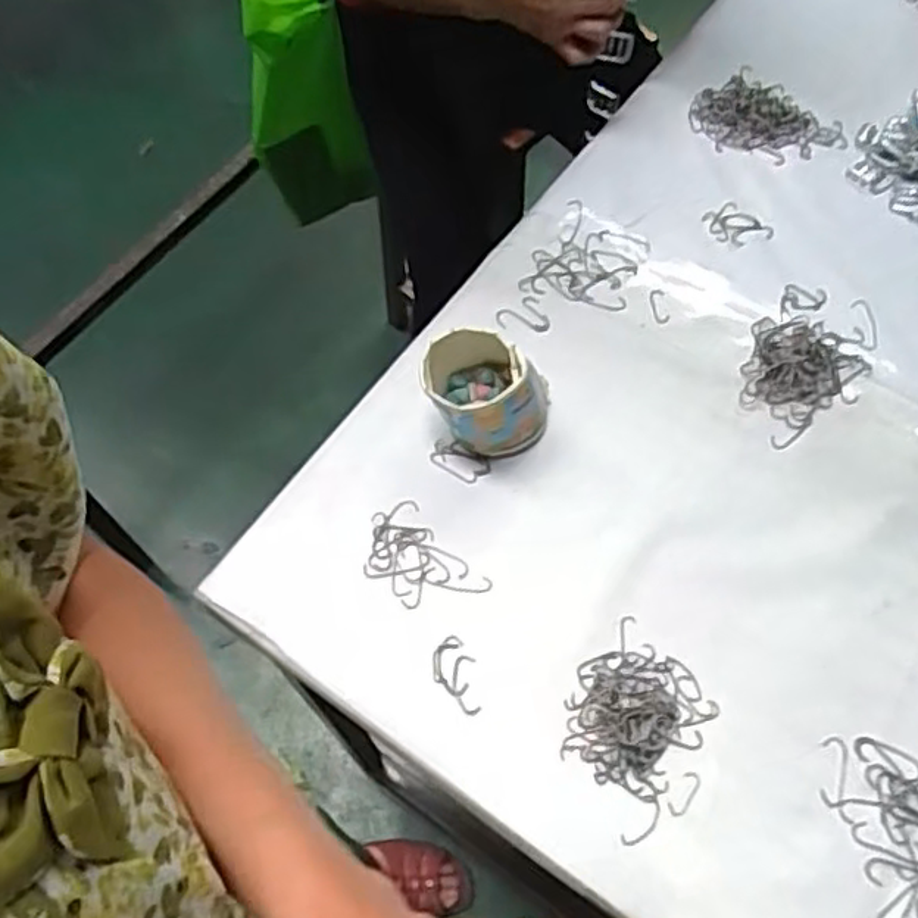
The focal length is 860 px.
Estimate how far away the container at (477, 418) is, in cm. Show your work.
Edges: (486, 330), (486, 458)
True size ≈ 9.9 cm
Size in pixels = 458 − 330 = 128 px
Distance = focal length × true size / size in pixels = 860 × 9.9 / 128 = 66.5 cm
